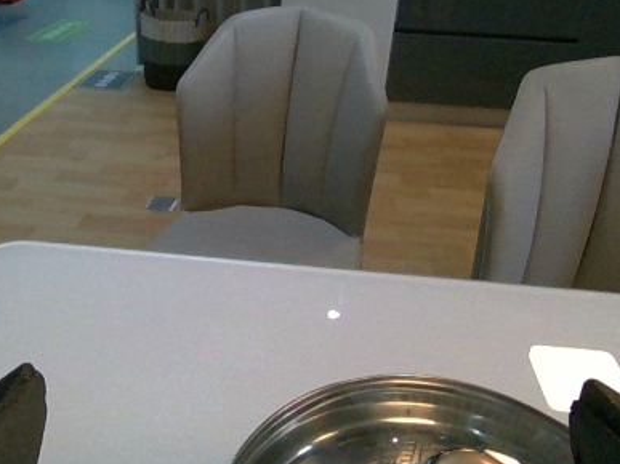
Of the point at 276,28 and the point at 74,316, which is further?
the point at 276,28

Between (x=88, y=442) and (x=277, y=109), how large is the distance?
1.100 metres

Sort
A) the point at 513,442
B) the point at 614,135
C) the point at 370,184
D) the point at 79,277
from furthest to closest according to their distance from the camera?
the point at 370,184
the point at 614,135
the point at 79,277
the point at 513,442

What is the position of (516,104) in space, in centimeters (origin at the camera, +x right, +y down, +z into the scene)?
(36.3, -22.4, 118.1)

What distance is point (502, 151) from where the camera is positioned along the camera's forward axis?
1.152 meters

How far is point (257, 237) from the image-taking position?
1.460 m

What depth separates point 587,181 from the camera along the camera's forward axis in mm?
1206

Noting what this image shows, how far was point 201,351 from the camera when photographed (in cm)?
64.8

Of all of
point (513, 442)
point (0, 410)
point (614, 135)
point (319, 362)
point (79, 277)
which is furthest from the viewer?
point (614, 135)

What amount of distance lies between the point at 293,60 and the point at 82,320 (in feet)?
3.191

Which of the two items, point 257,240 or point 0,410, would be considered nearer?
point 0,410

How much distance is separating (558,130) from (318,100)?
53.1cm

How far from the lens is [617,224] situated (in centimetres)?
123.0

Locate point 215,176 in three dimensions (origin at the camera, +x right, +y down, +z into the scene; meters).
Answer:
(-0.231, -0.133, 1.547)

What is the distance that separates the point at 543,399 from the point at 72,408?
1.457 feet

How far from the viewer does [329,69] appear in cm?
145.5

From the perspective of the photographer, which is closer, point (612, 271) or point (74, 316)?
point (74, 316)

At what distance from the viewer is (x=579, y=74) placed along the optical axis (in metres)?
1.195

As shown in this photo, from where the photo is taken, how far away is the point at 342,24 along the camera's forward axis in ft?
4.762

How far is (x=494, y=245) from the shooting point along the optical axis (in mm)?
1167

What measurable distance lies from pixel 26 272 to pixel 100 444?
0.311 m

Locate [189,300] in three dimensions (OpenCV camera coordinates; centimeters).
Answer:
(-13.8, 7.8, 72.4)

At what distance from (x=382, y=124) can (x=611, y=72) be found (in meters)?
0.426
